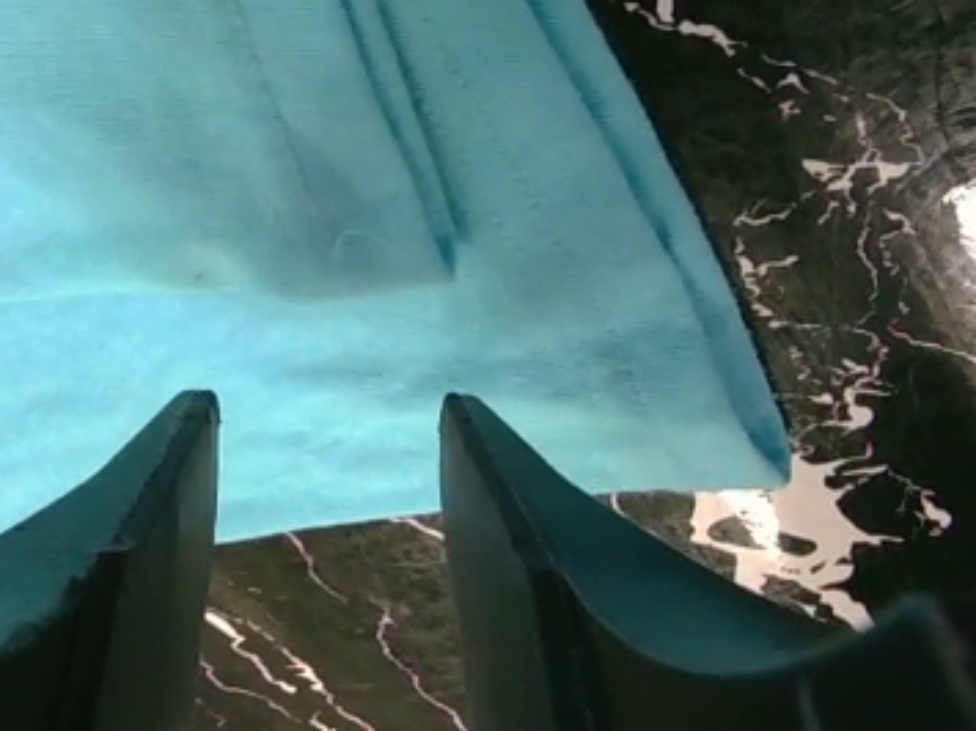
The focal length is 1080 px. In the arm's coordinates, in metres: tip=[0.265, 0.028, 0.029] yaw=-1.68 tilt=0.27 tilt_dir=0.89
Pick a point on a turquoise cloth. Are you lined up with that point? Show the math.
Turquoise cloth: at (6, 26)
Where the gripper would land: (357, 317)
Gap right in the picture ≈ -0.046 m
Gap up in the picture ≈ 0.046 m
Picture right, in the arm's axes = (cos(yaw), sin(yaw)) = (cos(-1.68), sin(-1.68)) = (-0.109, -0.994)
Picture up, in the arm's axes = (-sin(yaw), cos(yaw)) = (0.994, -0.109)
Move = gap right × picture right + gap up × picture up = -0.046 × (-0.109, -0.994) + 0.046 × (0.994, -0.109) = (0.051, 0.041) m
Goal = tip + move = (0.265, 0.028) + (0.051, 0.041) = (0.316, 0.069) m
Distance to move = √(0.051² + 0.041²) = 0.065 m
Lined up (within 0.02 m)? 0.065 ≥ 0.02, so no
